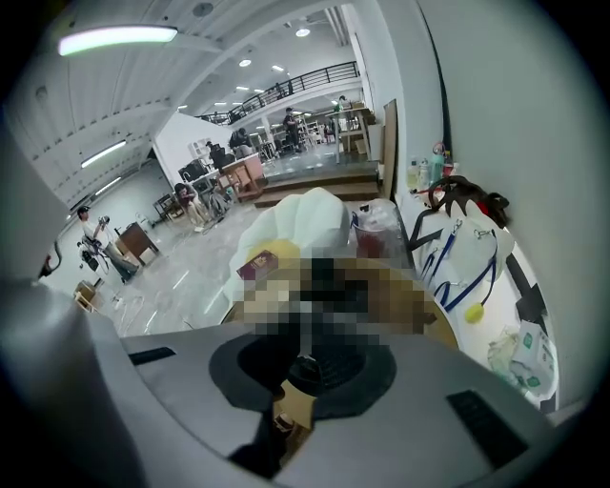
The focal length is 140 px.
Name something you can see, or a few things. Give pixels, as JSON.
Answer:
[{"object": "tea bag string", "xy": [305, 341]}]

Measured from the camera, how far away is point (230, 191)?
282.5 cm

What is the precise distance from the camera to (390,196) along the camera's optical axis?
1.291 metres

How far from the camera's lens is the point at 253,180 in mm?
2317

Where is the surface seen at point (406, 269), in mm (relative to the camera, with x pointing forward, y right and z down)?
(815, 647, 186)

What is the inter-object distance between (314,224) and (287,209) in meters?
0.355

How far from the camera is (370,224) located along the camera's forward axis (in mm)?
828

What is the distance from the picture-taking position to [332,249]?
58.6cm

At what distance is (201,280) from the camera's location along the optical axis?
1287 millimetres

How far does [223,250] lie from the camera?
5.189ft

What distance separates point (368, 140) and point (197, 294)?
2757 mm

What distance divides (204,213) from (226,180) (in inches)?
32.91

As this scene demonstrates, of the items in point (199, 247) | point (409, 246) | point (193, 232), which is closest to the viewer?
point (409, 246)

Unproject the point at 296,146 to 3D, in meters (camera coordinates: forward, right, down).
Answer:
(3.918, -0.285, -2.858)

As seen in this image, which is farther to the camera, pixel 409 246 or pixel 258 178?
pixel 258 178

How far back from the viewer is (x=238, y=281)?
779 millimetres

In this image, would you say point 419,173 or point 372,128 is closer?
point 419,173

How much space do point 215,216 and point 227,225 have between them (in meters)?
0.696
